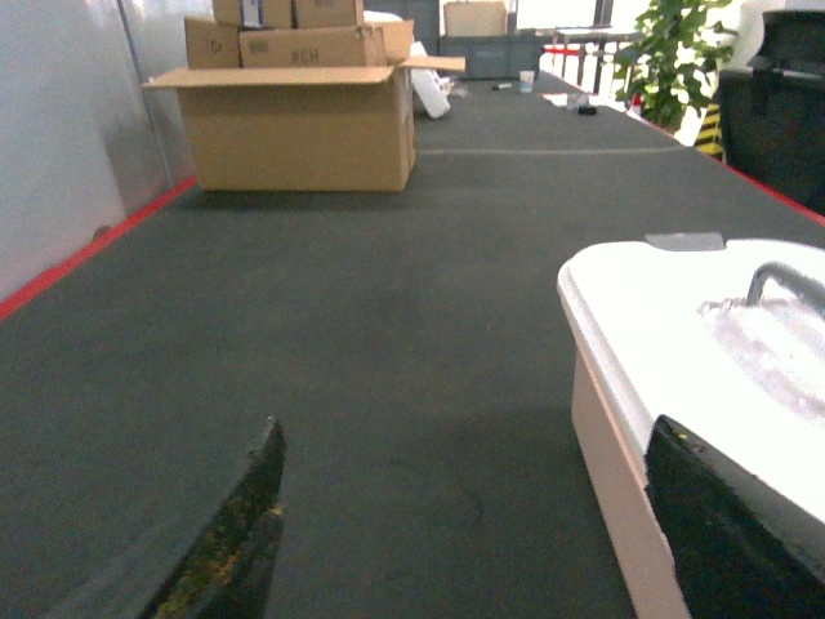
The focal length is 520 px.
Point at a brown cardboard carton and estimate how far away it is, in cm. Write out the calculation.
Pixel: (351, 45)
Opposite edges: (242, 51), (383, 45)
Span in pixels = √((383 − 242)² + (51 − 45)²) = 141 px
Actual span ≈ 28.4 cm
Distance from the camera = focal length × actual span ÷ span in pixels = 520 × 28.4 ÷ 141 = 104.7 cm
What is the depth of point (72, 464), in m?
0.47
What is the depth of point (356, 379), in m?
0.57
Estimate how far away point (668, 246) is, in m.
0.44
